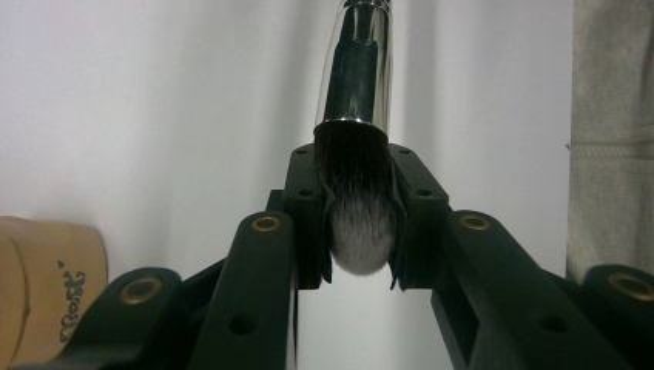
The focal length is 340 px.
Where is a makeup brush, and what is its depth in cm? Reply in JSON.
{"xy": [350, 139], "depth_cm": 9.3}
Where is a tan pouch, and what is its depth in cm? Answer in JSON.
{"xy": [53, 258], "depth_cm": 15.4}
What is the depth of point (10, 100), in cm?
20.1
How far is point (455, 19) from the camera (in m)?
0.209
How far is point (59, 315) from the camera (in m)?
0.152
